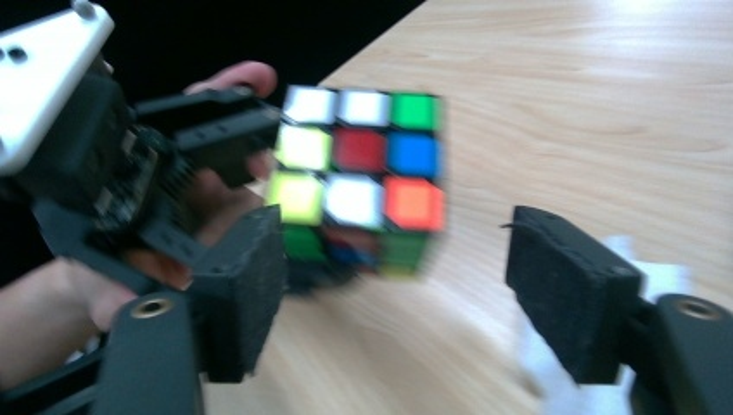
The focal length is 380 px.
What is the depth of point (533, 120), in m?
0.300
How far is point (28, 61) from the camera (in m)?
0.110
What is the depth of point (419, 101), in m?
0.153
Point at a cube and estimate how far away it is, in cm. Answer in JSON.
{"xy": [355, 189], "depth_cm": 14.0}
